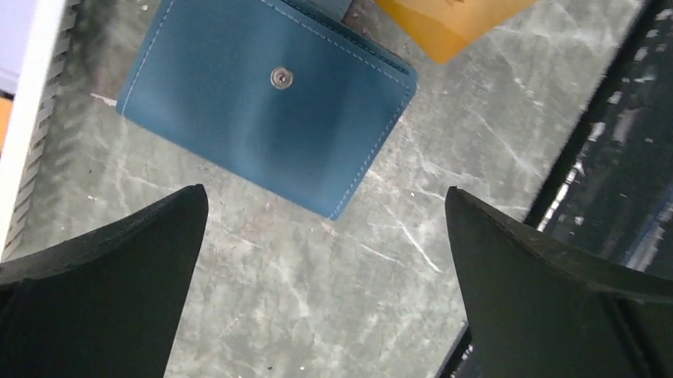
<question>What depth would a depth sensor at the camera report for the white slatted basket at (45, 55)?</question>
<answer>13.5 cm or so.</answer>
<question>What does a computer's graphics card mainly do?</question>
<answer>It mainly processes and renders the images shown on a display.</answer>
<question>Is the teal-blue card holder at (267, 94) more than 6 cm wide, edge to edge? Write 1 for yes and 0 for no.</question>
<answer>1</answer>
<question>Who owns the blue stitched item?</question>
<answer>I can't tell from the photo who owns it.</answer>
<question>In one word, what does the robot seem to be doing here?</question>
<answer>Grasping</answer>
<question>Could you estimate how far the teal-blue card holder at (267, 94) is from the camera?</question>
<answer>I'd estimate 17.3 cm.</answer>
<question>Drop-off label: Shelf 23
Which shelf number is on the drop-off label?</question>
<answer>The drop-off label says shelf 23.</answer>
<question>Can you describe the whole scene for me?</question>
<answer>Two dark gripper fingers reach over a grey, marble-patterned surface toward a flat blue item with light stitching and a round metal snap. Part of a white slatted container shows at the left edge, and something orange-yellow is at the top. A shiny black object runs along the right side.</answer>
